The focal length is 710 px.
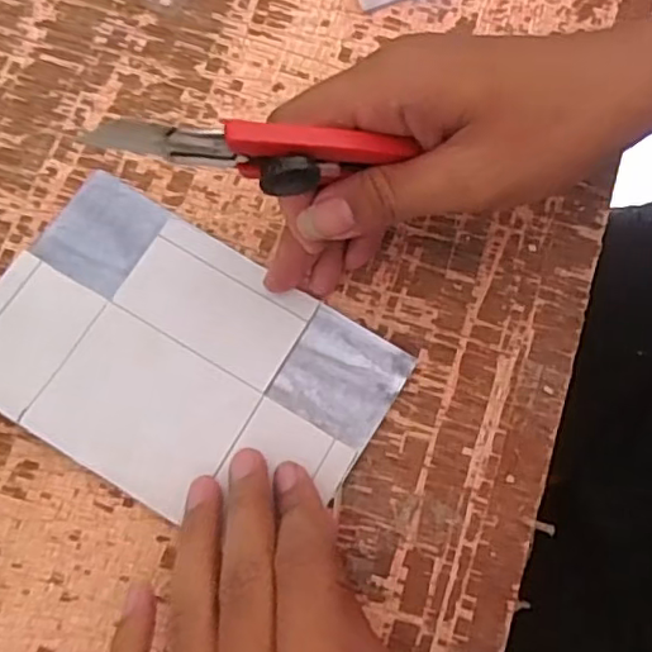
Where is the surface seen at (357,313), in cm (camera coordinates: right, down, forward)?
(1.5, -0.6, 31.5)

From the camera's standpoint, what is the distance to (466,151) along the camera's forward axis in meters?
0.242

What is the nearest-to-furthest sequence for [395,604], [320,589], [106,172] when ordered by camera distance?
[320,589] → [395,604] → [106,172]

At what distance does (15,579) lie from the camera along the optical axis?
0.994ft

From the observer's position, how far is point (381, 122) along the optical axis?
252 mm

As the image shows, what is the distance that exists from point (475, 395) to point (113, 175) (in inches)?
7.64

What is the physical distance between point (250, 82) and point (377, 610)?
242 millimetres

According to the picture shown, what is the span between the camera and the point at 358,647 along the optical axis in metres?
0.255

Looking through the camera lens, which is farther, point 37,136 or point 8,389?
point 37,136

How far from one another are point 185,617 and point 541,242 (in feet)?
0.676

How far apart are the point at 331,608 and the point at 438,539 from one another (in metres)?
0.070

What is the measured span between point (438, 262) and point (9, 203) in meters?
0.199

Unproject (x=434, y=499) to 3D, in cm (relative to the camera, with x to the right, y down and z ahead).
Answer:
(4.6, 7.0, 29.7)

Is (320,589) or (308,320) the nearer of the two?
(320,589)

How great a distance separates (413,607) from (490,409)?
0.083 m

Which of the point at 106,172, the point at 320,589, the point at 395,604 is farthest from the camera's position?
the point at 106,172

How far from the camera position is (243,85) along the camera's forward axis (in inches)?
13.48

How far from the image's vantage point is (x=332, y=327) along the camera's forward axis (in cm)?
31.0

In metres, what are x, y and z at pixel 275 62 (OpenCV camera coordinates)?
(-0.024, -0.130, 0.343)

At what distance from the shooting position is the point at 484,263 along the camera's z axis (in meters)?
0.315

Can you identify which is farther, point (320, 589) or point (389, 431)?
point (389, 431)

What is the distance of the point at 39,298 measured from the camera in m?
0.318

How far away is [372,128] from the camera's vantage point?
0.254 meters
